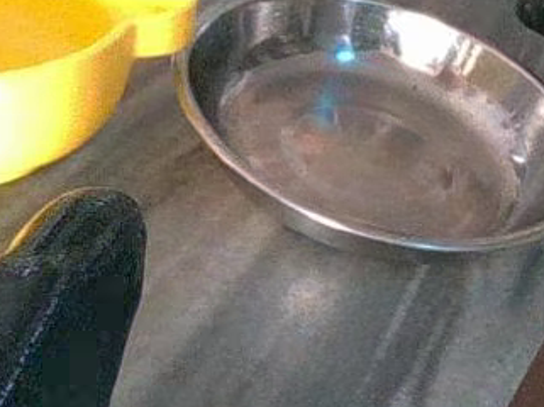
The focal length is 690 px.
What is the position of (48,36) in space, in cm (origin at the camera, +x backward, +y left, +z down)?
(-25.4, 8.1, -6.1)

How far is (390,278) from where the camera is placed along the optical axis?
0.759ft

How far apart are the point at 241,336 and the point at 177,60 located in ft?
0.34

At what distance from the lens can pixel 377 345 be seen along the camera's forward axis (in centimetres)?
21.0

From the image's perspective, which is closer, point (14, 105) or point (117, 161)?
point (14, 105)

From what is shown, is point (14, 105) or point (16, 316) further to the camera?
point (14, 105)

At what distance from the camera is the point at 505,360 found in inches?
8.56

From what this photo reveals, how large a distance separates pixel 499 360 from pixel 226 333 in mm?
88

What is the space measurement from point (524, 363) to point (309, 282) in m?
0.07

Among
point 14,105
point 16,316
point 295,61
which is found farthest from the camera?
point 295,61

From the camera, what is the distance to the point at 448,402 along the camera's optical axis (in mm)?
200

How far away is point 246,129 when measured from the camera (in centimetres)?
26.6

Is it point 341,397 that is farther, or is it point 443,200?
point 443,200

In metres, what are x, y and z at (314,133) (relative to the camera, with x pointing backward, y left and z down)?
(-0.279, -0.017, -0.029)

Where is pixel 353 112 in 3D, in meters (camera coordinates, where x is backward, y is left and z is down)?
(-0.295, -0.035, -0.040)

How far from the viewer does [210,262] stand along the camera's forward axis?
22.1cm

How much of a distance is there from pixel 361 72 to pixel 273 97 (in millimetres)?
53

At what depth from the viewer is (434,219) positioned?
0.26 m

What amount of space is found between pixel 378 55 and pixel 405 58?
0.043 feet

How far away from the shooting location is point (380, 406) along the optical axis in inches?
7.68

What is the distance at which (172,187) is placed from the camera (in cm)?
24.2

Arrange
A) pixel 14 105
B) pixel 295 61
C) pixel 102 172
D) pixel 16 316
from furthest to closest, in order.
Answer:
1. pixel 295 61
2. pixel 102 172
3. pixel 14 105
4. pixel 16 316

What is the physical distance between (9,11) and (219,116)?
8.4 cm
